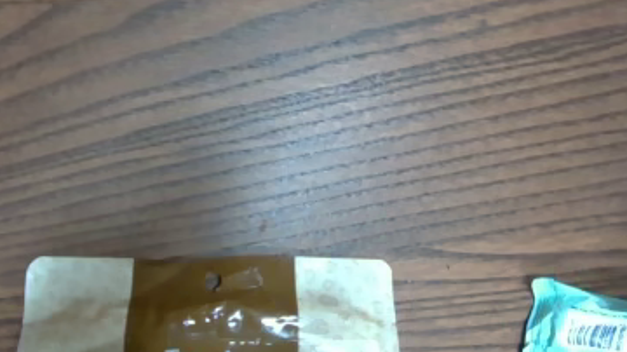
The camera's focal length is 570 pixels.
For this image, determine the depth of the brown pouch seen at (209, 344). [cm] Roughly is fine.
22 cm
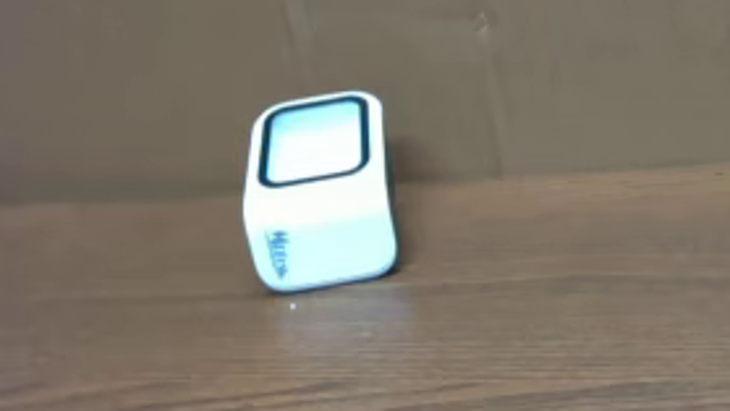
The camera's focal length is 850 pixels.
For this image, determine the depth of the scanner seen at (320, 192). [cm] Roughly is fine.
52 cm
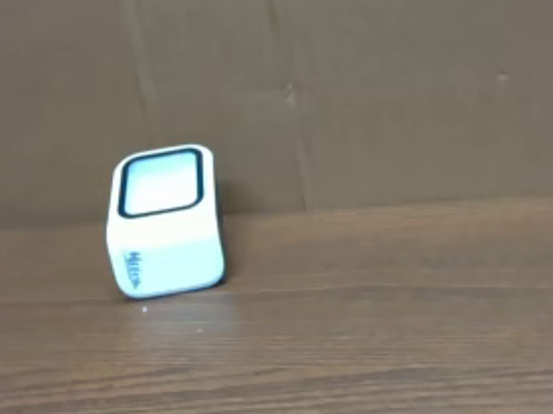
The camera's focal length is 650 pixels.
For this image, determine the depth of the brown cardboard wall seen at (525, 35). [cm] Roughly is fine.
57 cm
